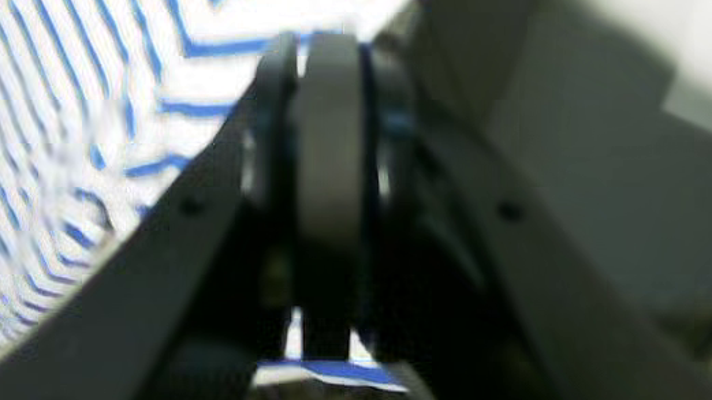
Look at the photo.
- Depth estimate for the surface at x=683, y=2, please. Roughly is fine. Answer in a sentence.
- From the lens, the surface at x=683, y=2 is about 13 cm away.
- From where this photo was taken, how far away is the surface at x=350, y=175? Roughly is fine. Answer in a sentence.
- The range from the camera to the surface at x=350, y=175 is 9 cm.
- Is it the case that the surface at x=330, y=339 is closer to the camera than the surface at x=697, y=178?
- Yes.
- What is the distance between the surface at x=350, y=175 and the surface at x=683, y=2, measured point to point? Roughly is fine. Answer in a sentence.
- From the surface at x=350, y=175 to the surface at x=683, y=2 it is 8 cm.
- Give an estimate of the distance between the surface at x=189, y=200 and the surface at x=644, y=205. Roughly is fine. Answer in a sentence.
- The distance of the surface at x=189, y=200 from the surface at x=644, y=205 is about 9 cm.
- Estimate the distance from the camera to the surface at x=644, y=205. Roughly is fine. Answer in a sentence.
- The depth of the surface at x=644, y=205 is 14 cm.
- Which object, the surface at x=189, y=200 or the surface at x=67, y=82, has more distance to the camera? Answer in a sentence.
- Of the surface at x=189, y=200 and the surface at x=67, y=82, the camera is farther from the surface at x=67, y=82.
